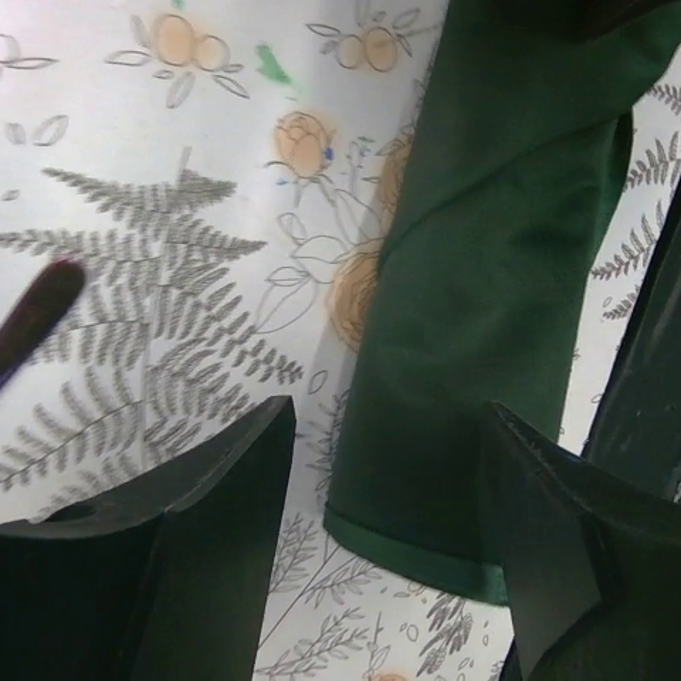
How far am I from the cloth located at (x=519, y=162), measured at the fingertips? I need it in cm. 9.2 centimeters
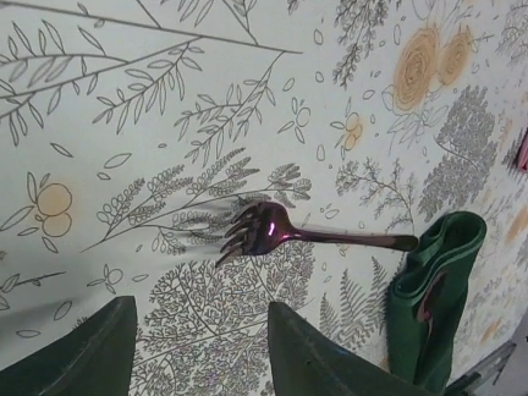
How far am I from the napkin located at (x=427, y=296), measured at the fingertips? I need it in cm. 24.5 centimeters
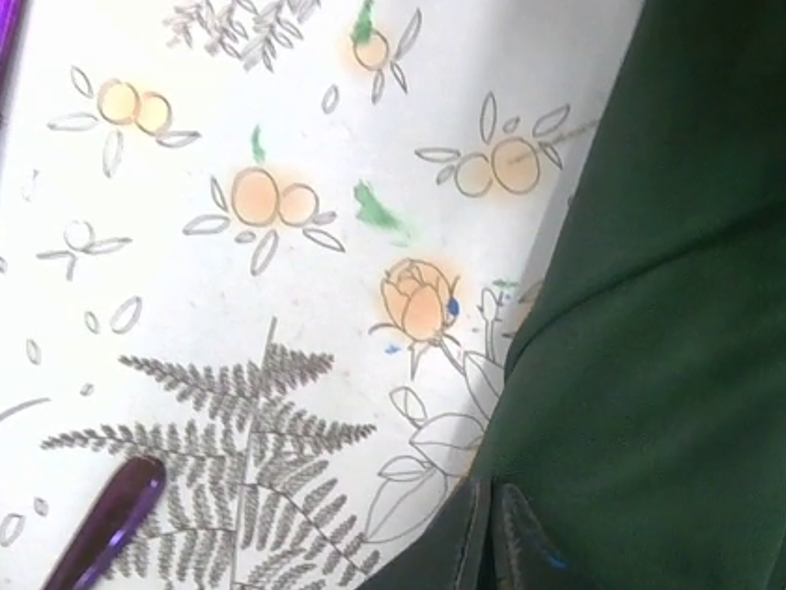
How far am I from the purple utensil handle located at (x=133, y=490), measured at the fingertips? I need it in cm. 9.1 centimeters
